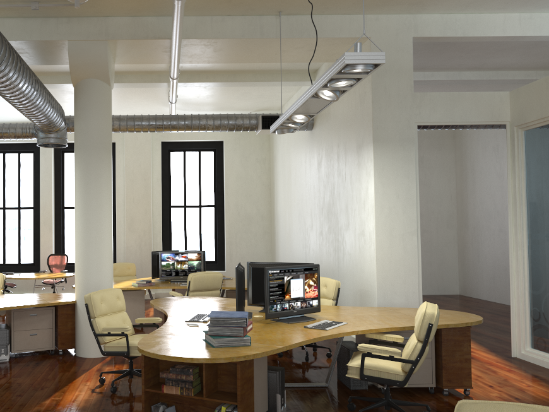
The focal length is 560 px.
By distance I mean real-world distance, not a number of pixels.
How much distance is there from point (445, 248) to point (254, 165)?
524cm

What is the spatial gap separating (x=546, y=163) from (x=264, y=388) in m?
4.62

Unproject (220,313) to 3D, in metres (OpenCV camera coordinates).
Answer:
(-0.44, 0.89, 4.61)

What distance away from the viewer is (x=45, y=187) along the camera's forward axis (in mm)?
13260

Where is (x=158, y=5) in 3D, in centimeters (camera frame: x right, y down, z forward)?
(-141, -247, 678)

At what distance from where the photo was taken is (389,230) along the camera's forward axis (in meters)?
7.58

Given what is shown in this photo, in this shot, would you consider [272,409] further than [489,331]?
No

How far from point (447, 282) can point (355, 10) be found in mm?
9399

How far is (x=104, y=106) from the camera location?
23.9 feet

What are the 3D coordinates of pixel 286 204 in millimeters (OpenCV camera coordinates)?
(248, -40, 12567)

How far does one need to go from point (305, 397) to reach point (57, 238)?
31.9ft

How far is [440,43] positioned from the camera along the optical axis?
9.07m

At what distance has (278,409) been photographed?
497cm

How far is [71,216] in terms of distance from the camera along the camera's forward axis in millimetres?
19505

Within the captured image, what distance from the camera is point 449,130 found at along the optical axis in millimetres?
15316

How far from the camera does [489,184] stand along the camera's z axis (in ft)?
45.4

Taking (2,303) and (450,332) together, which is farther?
(2,303)

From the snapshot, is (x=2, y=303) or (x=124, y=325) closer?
(x=124, y=325)

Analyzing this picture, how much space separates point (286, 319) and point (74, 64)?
4.23 m

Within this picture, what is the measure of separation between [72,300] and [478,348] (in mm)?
5601

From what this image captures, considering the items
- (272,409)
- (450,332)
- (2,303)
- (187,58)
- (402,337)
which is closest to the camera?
(272,409)

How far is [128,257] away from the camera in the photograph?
13.4 metres

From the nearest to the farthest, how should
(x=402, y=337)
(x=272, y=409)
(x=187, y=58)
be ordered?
(x=272, y=409) < (x=402, y=337) < (x=187, y=58)
